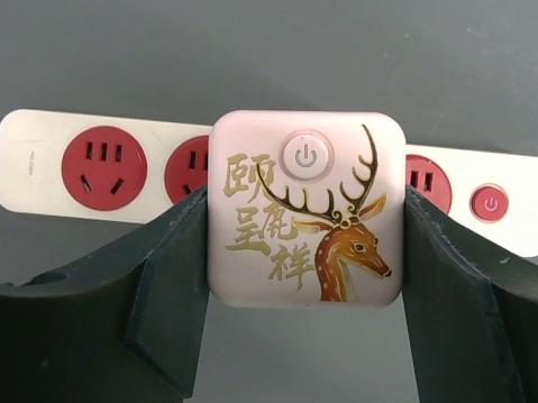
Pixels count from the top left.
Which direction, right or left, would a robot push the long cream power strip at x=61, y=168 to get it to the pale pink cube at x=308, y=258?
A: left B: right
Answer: B
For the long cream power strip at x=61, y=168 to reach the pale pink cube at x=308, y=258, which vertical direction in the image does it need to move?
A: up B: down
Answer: B
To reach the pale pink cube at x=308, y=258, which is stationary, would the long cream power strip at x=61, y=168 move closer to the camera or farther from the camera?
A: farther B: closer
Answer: B
